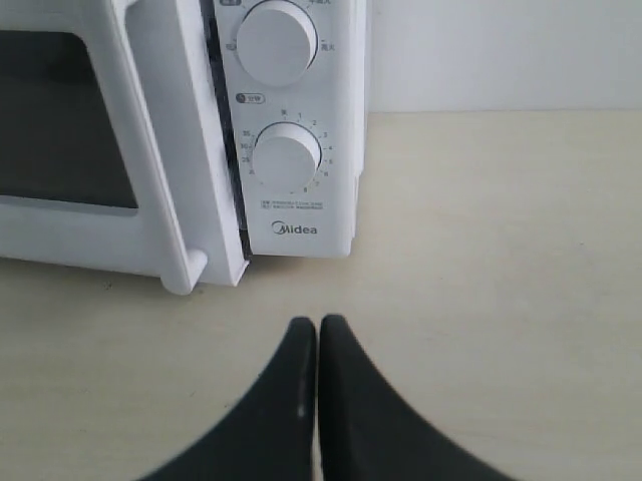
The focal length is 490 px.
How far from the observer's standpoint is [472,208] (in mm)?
465

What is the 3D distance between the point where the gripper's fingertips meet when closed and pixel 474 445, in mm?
203

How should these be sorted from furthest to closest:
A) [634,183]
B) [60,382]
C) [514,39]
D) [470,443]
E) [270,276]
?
[514,39]
[634,183]
[270,276]
[60,382]
[470,443]

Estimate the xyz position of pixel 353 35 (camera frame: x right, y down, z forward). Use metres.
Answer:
(0.020, -0.109, 0.293)

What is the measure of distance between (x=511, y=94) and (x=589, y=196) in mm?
198

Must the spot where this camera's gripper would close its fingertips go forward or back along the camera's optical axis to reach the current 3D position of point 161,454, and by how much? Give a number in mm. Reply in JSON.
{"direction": "forward", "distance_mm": 161}

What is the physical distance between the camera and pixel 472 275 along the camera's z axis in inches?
15.38

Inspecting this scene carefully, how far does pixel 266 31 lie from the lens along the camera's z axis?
27.8cm

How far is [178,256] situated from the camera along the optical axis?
32.1cm

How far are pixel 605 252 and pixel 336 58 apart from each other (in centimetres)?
27.8

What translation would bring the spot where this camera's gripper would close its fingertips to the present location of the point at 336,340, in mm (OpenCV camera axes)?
(4, -7, -18)

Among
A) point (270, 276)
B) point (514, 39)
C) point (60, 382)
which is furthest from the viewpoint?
point (514, 39)

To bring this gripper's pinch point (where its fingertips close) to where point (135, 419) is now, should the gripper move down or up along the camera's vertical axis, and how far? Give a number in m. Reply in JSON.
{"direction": "down", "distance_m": 0.088}

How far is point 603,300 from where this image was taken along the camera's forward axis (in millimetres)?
363

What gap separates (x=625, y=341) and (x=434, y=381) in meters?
0.13

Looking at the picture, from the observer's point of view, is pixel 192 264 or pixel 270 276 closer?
pixel 192 264

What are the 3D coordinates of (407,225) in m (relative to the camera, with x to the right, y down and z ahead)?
(0.080, 0.006, 0.448)

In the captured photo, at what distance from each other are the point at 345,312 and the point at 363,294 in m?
0.02

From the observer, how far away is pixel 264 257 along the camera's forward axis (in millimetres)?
421

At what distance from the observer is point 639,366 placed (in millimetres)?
315

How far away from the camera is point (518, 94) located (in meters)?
0.61

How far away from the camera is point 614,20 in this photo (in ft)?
1.80

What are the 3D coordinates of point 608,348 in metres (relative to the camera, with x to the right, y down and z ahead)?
(0.190, 0.085, 0.328)

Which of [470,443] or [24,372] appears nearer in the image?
[470,443]

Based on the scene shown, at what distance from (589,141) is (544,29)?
13.7cm

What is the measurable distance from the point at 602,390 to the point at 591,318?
0.06 metres

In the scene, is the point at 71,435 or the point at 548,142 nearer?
the point at 71,435
